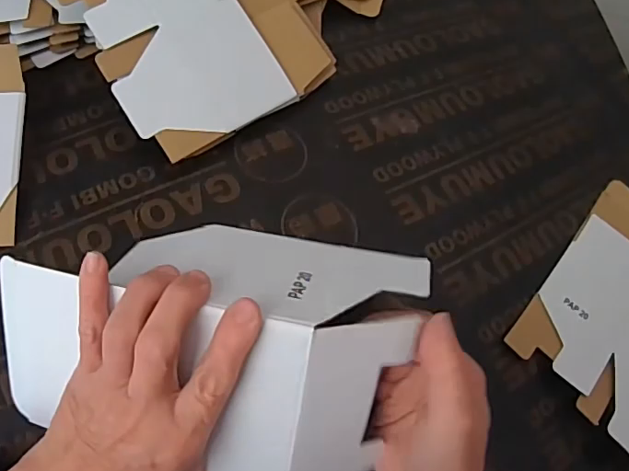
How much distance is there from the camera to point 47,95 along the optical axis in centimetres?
46.6

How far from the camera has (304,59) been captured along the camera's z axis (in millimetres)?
506

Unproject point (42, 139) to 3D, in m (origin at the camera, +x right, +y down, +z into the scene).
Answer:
(-0.231, -0.084, 0.442)

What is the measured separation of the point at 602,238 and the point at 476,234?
0.148 m

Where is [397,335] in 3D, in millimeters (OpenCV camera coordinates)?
(44, 52, 292)

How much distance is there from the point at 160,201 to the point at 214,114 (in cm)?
8.6

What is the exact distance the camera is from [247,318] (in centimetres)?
26.0

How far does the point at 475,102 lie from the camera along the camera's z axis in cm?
57.1

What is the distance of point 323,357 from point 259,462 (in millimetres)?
75

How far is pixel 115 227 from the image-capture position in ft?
1.391

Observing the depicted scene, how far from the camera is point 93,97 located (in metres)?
0.474

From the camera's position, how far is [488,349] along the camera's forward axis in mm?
445

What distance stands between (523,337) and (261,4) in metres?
0.377

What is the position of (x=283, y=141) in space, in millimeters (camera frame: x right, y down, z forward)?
(-26, -83, 494)

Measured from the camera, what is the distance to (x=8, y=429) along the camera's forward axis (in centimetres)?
33.3

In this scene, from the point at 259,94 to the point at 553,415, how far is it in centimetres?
37.2

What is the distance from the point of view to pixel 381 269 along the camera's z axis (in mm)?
319
